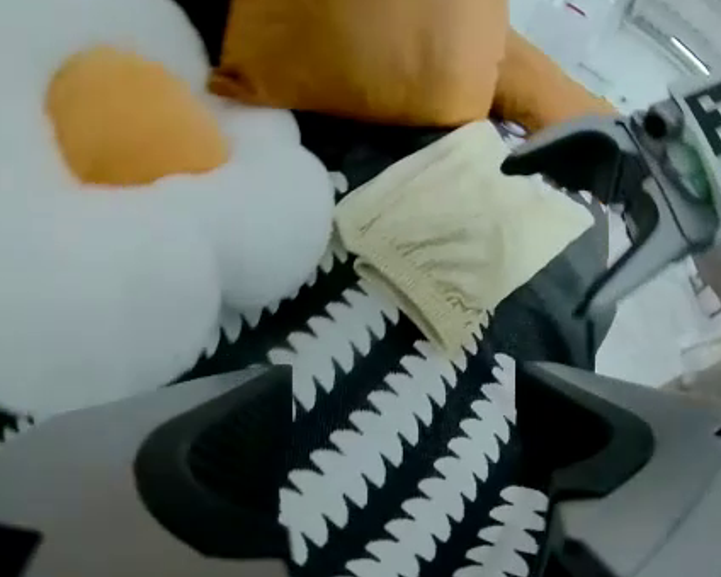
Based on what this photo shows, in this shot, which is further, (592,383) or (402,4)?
(402,4)

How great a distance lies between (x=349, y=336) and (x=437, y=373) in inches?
2.95

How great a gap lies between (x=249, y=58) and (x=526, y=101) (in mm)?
633

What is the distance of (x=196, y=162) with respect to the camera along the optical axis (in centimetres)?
14.5

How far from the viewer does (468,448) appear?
0.563 ft

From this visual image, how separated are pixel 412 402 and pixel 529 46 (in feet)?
3.06

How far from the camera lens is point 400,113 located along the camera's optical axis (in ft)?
0.95

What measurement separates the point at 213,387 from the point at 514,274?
11.36 inches

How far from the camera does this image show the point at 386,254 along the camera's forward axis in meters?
0.23

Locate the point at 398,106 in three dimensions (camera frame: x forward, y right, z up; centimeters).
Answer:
(27.8, 4.3, 23.4)

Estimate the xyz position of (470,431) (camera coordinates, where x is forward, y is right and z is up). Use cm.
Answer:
(17.8, 7.9, -11.3)

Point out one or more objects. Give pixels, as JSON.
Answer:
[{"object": "shorts", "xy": [459, 235]}]

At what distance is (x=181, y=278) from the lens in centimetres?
11.9

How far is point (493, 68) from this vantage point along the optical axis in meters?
0.33

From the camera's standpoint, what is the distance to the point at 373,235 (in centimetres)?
23.8

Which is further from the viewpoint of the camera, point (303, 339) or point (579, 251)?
point (579, 251)

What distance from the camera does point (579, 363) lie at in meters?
0.24

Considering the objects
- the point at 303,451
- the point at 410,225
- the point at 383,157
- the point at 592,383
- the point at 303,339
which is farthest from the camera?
the point at 383,157
